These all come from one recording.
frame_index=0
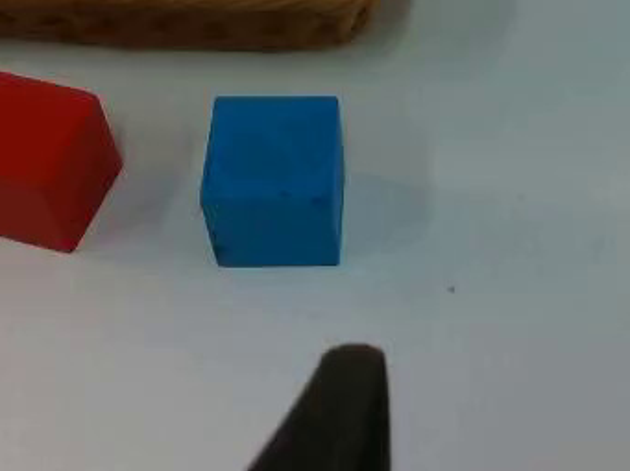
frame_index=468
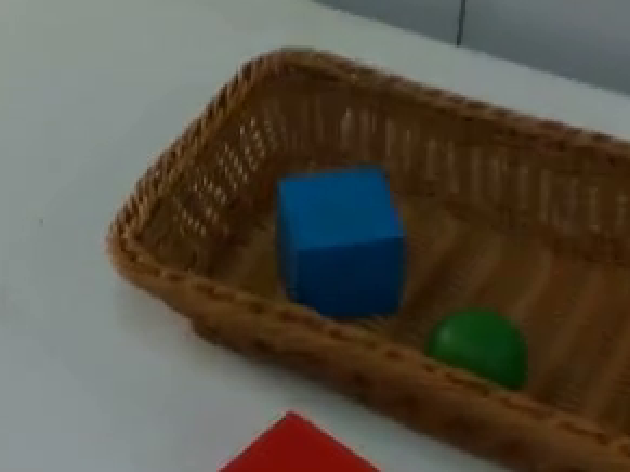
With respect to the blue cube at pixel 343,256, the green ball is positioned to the right in the frame.
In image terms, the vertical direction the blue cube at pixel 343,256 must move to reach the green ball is down.
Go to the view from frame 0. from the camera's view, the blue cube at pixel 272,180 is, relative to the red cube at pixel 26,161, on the right.
